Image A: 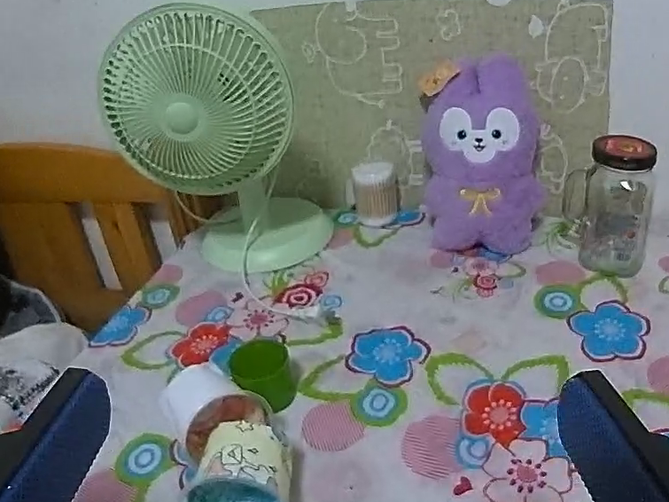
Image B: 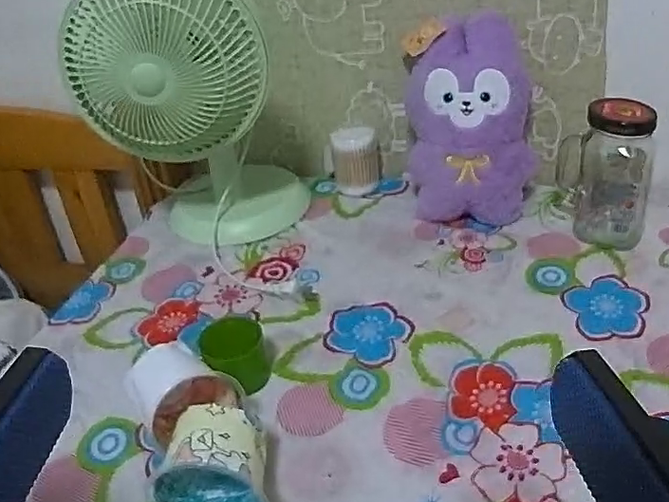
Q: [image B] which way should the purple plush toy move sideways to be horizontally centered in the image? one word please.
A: left
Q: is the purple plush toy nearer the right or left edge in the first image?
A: right
